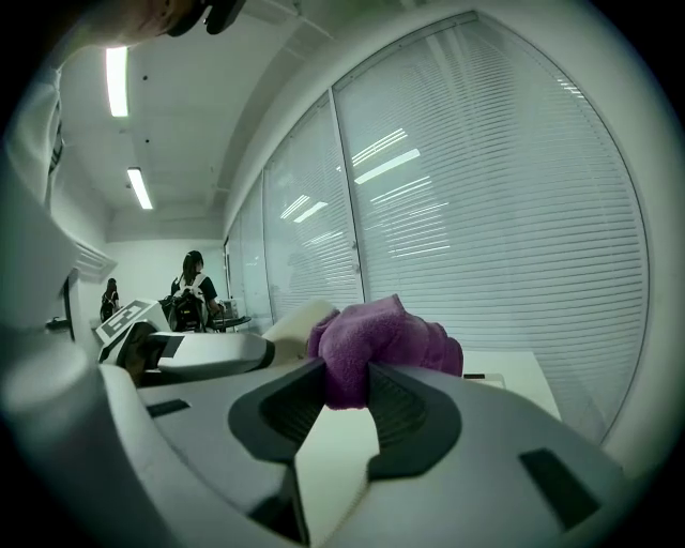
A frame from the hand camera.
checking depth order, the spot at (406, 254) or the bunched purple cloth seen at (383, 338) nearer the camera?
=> the bunched purple cloth seen at (383, 338)
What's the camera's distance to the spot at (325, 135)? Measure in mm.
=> Its depth is about 828 mm.
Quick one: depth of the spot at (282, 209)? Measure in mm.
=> It's 1226 mm away.
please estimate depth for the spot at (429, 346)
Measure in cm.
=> It's about 10.5 cm away.
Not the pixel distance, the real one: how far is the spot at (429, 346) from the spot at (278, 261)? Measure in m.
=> 1.354 m or so.
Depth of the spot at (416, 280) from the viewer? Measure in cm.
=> About 56.5 cm from the camera.
